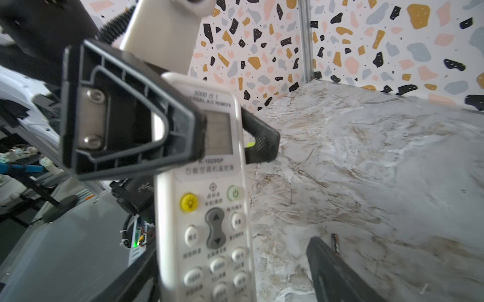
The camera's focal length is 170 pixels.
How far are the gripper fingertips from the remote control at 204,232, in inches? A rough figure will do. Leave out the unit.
1
